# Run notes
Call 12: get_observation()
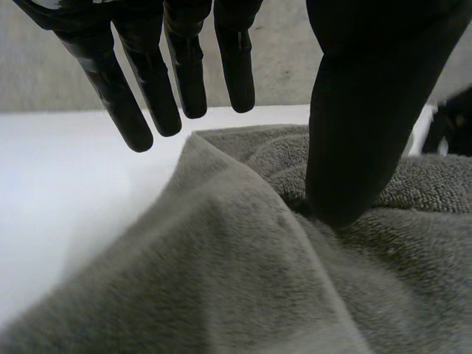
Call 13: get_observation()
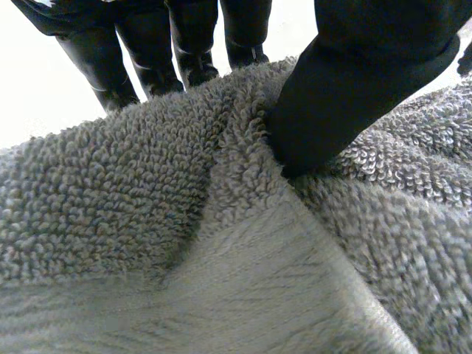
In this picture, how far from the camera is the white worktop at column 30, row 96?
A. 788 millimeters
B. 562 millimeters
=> B
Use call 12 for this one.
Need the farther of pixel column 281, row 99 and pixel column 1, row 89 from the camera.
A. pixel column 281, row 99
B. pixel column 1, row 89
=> A
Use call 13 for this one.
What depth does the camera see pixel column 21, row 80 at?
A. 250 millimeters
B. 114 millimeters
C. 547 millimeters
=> C
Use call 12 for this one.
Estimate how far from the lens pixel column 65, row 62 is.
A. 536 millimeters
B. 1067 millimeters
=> A
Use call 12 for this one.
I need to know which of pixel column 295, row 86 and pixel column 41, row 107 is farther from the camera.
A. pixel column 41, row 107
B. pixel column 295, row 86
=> B
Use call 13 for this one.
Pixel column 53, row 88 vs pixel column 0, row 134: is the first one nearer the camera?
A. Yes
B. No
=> B
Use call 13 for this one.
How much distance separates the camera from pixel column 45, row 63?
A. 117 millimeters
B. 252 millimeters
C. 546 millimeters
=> C
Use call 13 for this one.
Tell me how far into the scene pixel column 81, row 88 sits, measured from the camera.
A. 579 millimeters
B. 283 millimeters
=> A
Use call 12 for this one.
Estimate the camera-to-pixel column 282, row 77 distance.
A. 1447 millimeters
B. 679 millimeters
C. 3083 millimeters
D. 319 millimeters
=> B
